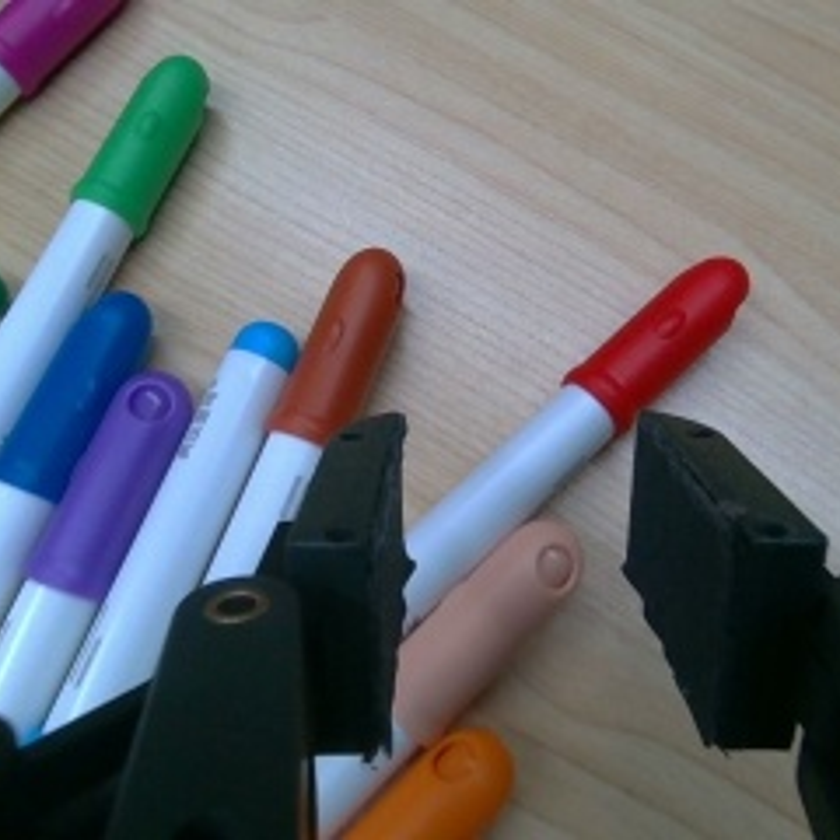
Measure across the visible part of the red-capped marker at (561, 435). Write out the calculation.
Real span ≈ 1.4 cm
Opposite edges: (540, 413), (586, 461)
Span in pixels = √((586 - 540)² + (461 - 413)²) = 66 px
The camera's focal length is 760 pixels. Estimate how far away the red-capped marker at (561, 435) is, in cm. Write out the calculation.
Depth = focal length × real span / span in pixels = 760 × 1.4 / 66 = 16.1 cm
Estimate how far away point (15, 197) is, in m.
0.189
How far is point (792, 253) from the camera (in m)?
0.181
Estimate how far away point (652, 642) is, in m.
0.154
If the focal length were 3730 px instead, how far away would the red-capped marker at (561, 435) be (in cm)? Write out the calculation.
Depth = focal length × real span / span in pixels = 3730 × 1.4 / 66 = 79.1 cm
